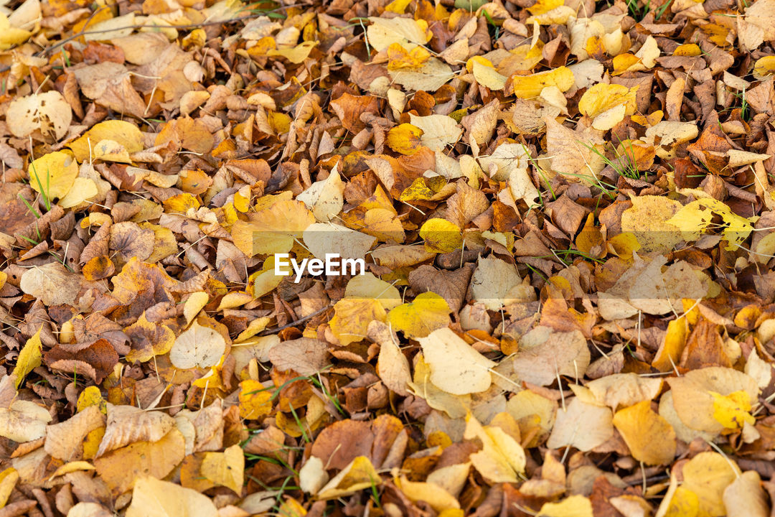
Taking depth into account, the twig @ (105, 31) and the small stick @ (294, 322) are 381mm apart.
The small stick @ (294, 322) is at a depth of 597mm.
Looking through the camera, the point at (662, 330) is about 542mm away.
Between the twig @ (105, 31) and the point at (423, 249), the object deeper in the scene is the twig @ (105, 31).
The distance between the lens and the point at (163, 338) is 602mm.
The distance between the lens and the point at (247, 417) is 556mm.
